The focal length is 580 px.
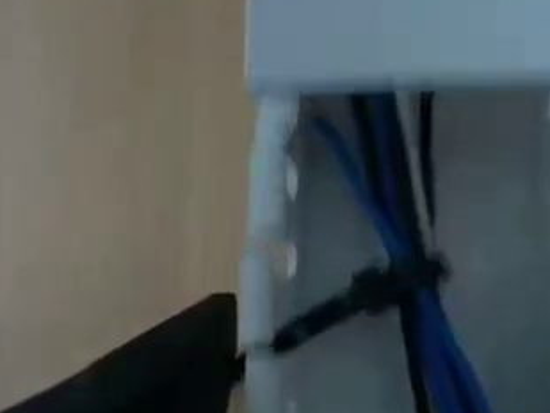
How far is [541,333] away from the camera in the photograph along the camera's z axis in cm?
10.2

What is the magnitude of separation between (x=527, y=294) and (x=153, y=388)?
7.1 centimetres

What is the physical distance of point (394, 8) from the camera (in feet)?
0.292

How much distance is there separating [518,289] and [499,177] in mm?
22

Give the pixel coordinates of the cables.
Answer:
(408, 339)

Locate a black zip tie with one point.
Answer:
[363,296]

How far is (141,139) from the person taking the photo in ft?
0.425

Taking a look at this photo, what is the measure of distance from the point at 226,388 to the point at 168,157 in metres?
0.055

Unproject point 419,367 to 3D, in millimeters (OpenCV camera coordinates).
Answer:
(26, 29, 100)

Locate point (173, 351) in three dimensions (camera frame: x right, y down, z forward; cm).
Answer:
(-1.3, 1.9, 7.9)

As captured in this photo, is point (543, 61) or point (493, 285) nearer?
point (543, 61)

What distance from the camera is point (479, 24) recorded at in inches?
3.37

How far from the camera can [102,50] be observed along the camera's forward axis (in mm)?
136

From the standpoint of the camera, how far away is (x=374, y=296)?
10.2cm

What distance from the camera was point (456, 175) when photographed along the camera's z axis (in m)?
0.111

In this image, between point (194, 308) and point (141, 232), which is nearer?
point (194, 308)

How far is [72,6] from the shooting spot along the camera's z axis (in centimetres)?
14.0

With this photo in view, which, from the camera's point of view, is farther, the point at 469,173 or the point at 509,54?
the point at 469,173
